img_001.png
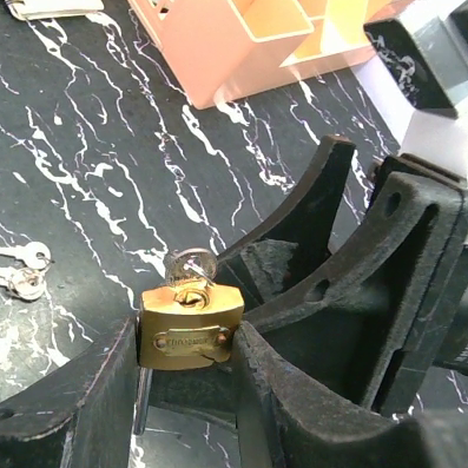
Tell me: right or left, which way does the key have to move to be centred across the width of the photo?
Right.
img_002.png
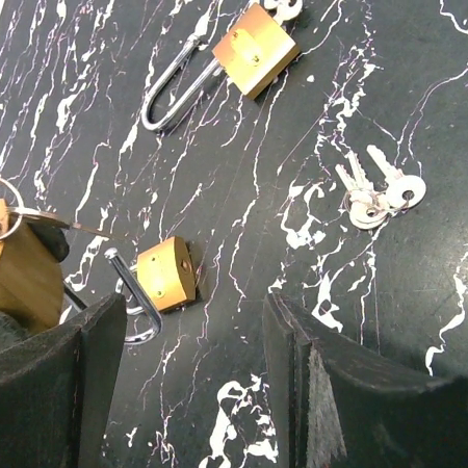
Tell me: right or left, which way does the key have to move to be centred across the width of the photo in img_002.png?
Left.
